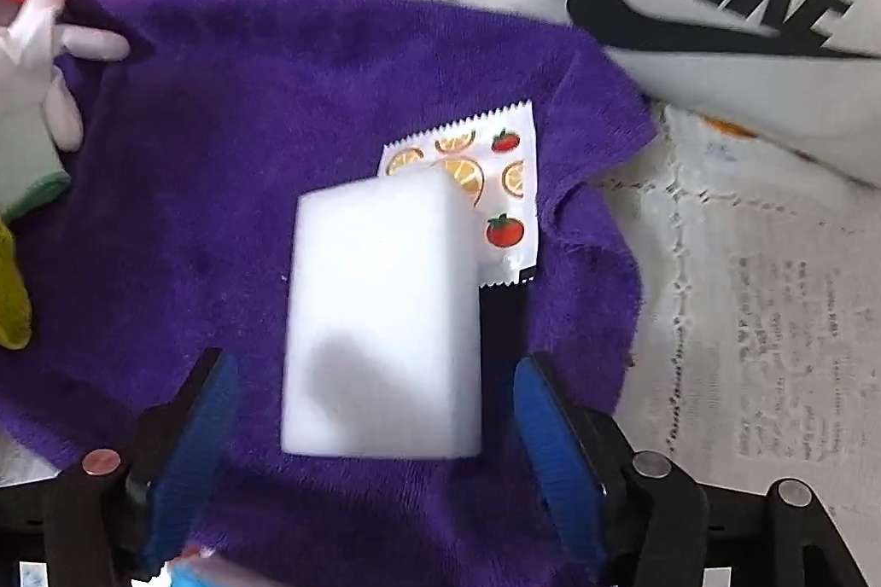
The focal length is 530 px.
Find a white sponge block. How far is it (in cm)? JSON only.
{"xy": [382, 350], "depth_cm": 13.3}
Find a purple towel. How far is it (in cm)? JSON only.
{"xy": [248, 99], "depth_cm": 23.0}
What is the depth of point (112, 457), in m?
0.073
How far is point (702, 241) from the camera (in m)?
0.174
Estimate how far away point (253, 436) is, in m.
0.162
